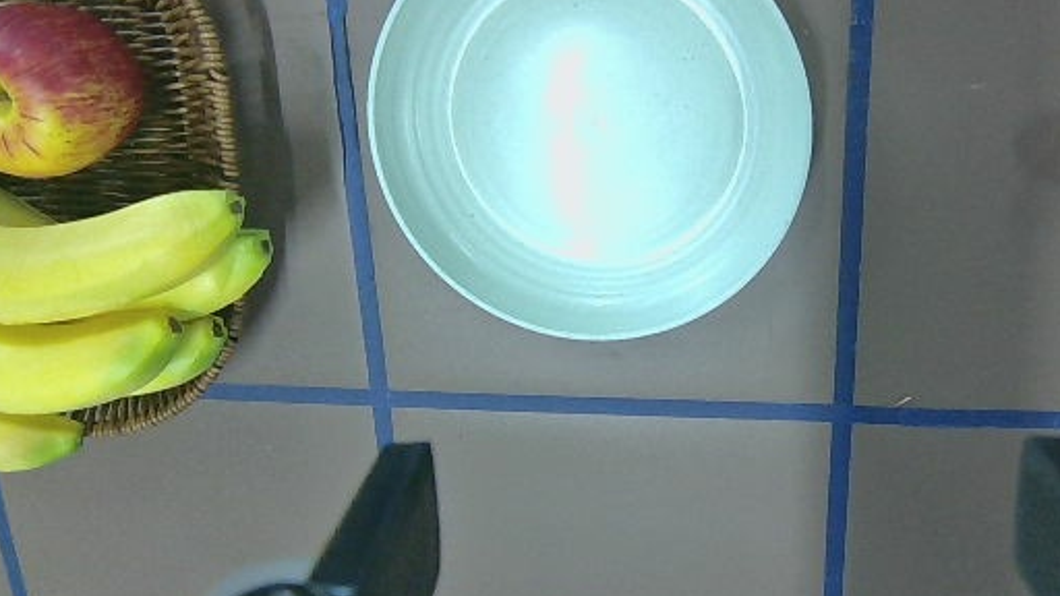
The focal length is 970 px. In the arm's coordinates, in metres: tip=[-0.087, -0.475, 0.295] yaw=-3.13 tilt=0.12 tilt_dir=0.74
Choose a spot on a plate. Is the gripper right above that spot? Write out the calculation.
Plate: pixel (591, 96)
Spot straight below the gripper: (755, 126)
Gap right in the picture ≈ -0.075 m
Gap up in the picture ≈ 0.013 m
Picture right, in the arm's axes = (cos(yaw), sin(yaw)) = (cos(-3.13), sin(-3.13)) = (-1.000, -0.012)
Picture up, in the arm's axes = (-sin(yaw), cos(yaw)) = (0.012, -1.000)
Move = gap right × picture right + gap up × picture up = -0.075 × (-1.000, -0.012) + 0.013 × (0.012, -1.000) = (0.075, -0.012) m
Goal = tip + move = (-0.087, -0.475) + (0.075, -0.012) = (-0.012, -0.487) m
Length of the move = √(0.075² + (-0.012)²) = 0.076 m
Lined up (within 0.02 m)? 0.076 ≥ 0.02, so no
